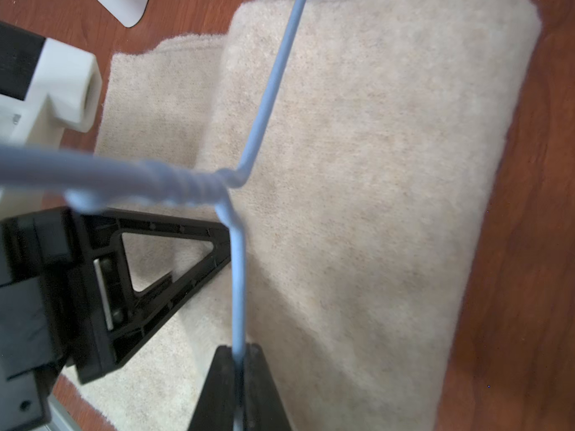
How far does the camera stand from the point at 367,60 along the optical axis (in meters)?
0.149

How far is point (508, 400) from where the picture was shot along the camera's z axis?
15.3cm

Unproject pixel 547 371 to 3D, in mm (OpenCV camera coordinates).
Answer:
(113, 64, 151)

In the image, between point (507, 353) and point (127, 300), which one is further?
point (507, 353)

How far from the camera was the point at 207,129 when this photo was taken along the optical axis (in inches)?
7.64

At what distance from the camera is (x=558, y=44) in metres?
0.159

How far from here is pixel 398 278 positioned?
15.0 cm

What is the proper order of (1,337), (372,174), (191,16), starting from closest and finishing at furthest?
(1,337), (372,174), (191,16)

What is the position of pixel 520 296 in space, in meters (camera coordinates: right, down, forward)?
(0.107, 0.035, 0.156)

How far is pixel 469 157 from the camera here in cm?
14.7

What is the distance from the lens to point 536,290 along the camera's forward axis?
0.155 meters

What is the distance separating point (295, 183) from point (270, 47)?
0.276 ft

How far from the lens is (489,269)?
159 millimetres

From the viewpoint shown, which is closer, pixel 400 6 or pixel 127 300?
pixel 127 300

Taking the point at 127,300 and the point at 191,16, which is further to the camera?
the point at 191,16

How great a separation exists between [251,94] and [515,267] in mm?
161

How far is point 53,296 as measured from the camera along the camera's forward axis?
0.317 feet

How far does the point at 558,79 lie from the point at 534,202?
57 millimetres

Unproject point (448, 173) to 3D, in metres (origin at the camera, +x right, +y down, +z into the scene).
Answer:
(0.074, -0.019, 0.146)

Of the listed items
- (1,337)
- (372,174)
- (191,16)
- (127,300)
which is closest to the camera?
(1,337)

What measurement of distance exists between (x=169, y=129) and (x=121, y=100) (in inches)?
2.91

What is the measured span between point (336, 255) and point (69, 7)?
0.439m

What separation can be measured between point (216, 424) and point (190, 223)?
9.4cm
